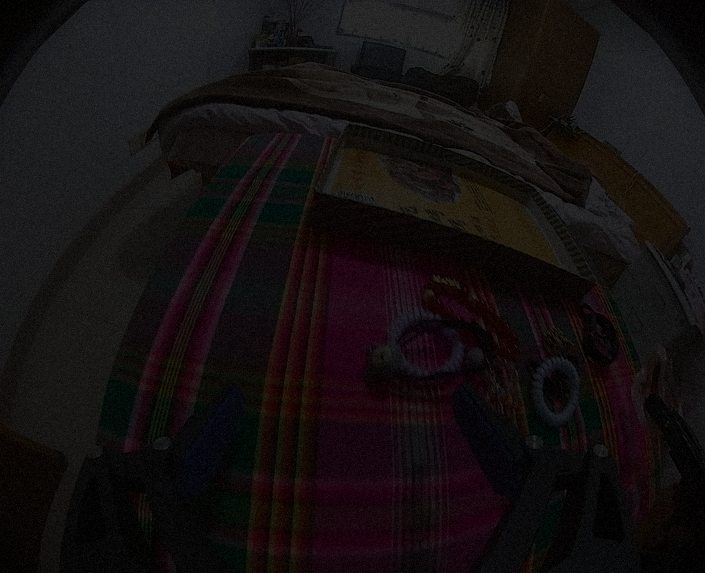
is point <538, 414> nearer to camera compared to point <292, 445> no
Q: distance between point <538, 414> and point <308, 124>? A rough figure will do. ~70 cm
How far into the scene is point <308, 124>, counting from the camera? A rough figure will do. ~54 cm
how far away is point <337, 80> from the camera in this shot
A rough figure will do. ~87 cm
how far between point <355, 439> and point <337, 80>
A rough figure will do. ~130 cm
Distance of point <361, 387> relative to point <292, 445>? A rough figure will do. ~5 cm
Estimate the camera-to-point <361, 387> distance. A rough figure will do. ~15 cm
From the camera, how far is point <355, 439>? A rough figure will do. ~13 cm
